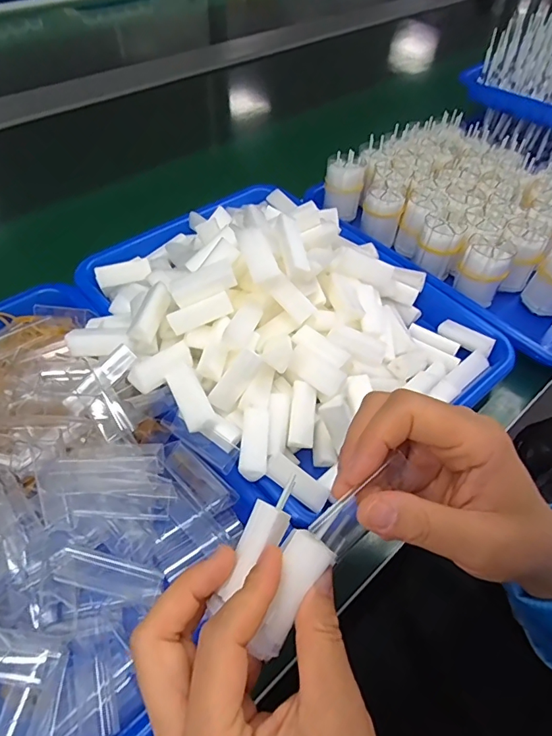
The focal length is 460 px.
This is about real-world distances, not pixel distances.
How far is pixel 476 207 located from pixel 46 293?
15.94 inches

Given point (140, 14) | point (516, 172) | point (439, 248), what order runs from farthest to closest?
point (140, 14), point (516, 172), point (439, 248)

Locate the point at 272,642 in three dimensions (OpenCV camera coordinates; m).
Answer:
(-0.002, 0.117, 0.197)

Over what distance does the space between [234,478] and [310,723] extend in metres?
0.15

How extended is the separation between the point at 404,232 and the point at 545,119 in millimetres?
246

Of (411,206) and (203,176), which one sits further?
(203,176)

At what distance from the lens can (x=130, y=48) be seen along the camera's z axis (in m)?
1.25

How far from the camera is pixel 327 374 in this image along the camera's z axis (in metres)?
0.33

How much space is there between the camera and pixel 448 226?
43.1cm

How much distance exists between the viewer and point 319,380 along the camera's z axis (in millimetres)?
327

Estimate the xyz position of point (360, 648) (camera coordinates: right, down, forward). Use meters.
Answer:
(0.062, 0.206, 0.341)

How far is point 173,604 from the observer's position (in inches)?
7.52

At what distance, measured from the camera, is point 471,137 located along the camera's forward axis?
0.54 meters

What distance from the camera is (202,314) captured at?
33.1 centimetres

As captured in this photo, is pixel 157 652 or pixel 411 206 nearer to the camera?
pixel 157 652

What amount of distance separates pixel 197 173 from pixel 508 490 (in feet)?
2.92

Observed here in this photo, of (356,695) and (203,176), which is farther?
(203,176)

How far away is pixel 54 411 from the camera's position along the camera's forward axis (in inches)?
11.83

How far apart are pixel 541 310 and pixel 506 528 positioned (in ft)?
1.02

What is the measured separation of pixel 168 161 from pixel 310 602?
0.88 meters

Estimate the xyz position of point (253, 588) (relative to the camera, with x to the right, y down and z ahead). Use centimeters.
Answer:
(-0.9, 8.8, 18.5)

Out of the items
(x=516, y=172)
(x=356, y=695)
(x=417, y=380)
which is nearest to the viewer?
(x=356, y=695)

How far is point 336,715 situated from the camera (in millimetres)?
171
